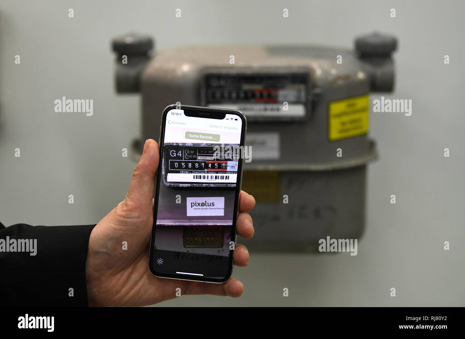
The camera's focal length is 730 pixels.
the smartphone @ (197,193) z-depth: 58.8 cm
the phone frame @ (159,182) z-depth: 58.3 cm
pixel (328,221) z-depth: 86.4 cm
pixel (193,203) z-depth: 58.8 cm
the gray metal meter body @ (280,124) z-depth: 82.7 cm
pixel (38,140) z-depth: 101.2 cm
